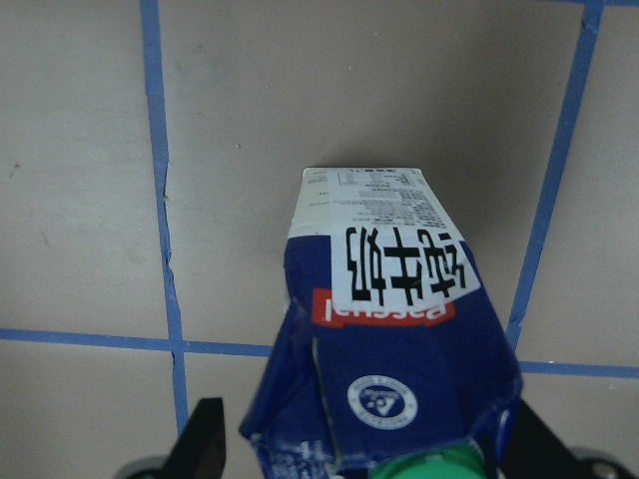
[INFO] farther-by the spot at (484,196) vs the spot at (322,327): 0.142 meters
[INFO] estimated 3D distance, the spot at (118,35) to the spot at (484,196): 0.232 meters
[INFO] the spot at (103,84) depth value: 0.268 meters
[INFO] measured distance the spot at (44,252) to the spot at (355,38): 0.246 meters
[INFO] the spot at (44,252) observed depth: 0.315 meters
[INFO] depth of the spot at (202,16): 0.251 meters
